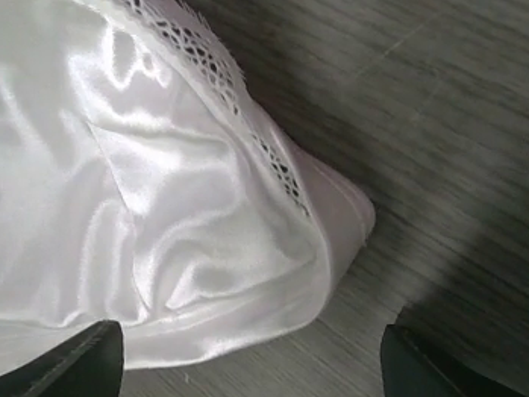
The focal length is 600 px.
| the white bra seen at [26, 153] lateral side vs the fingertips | Left. |
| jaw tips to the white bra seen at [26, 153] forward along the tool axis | 2.2 in. |
